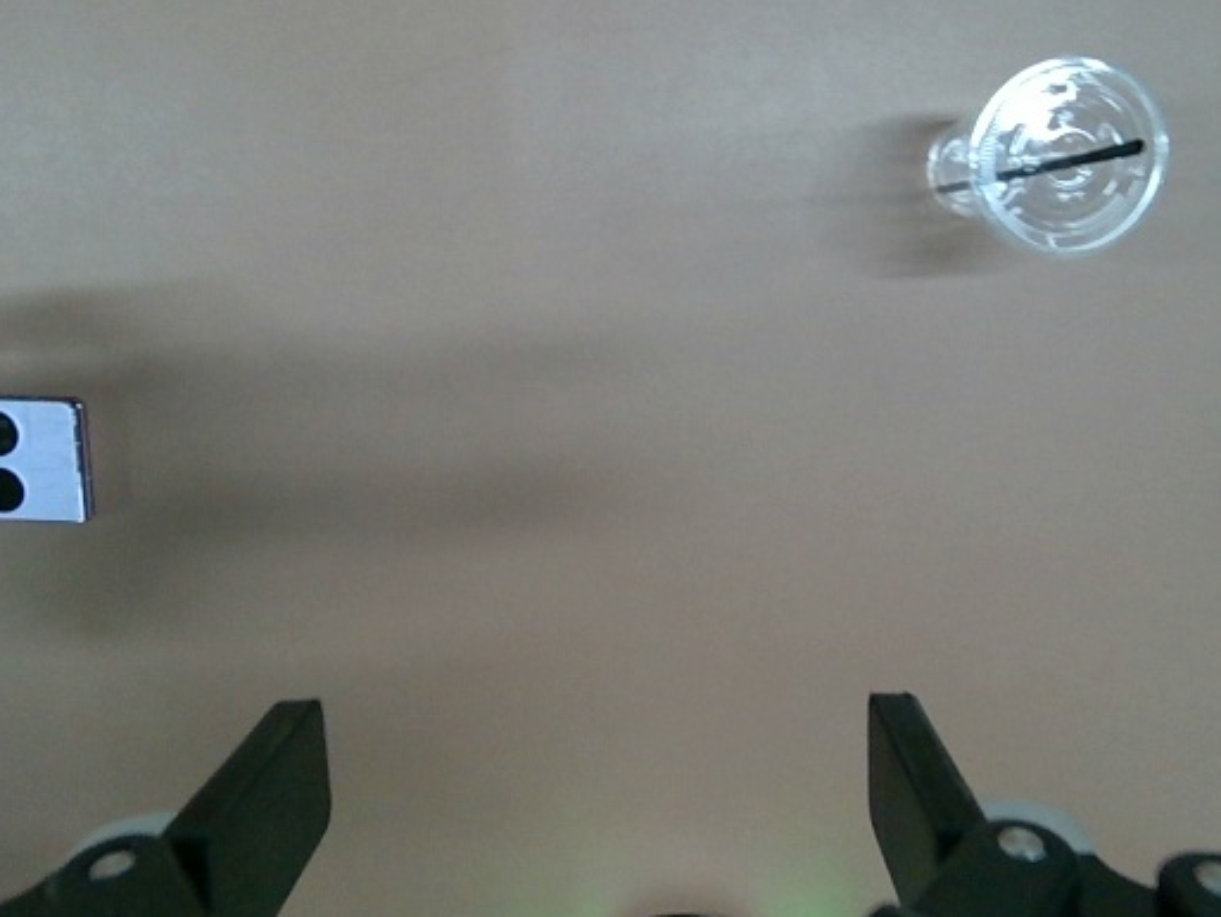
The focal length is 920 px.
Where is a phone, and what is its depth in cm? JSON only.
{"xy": [27, 443], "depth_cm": 61.2}
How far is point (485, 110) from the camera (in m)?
0.584
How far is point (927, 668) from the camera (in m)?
0.655
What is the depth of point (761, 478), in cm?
62.9
